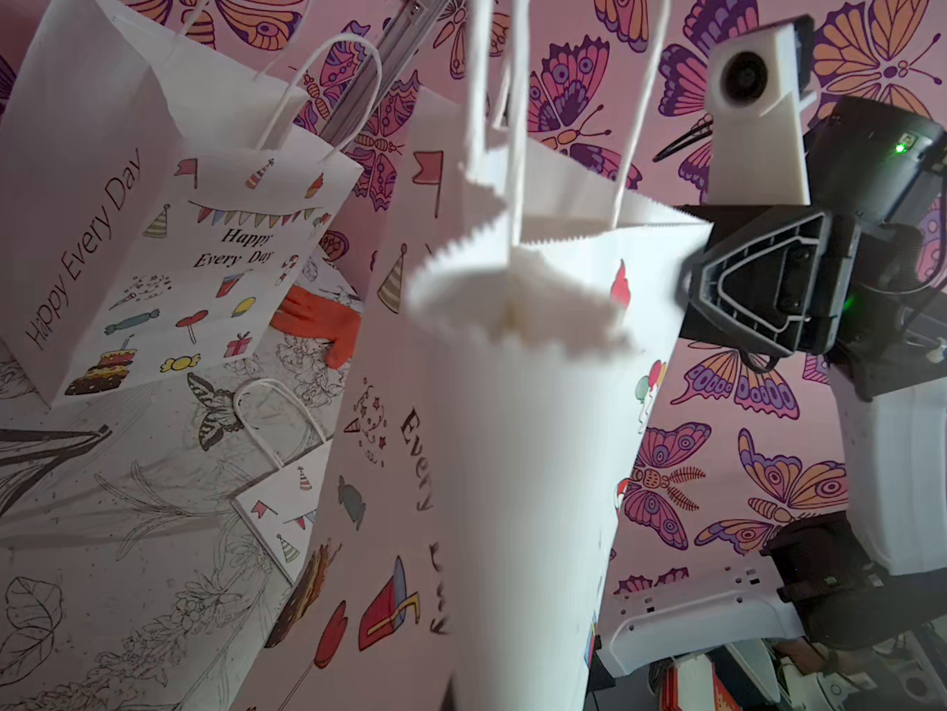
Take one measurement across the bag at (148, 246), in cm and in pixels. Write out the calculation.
Actual size ≈ 29.0 cm
Edge pixels: (101, 392), (212, 49)
Apparent size = √((212 − 101)² + (392 − 49)²) = 361 px
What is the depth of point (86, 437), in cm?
39.6
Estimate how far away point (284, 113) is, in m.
0.448
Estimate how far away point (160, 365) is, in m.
0.457
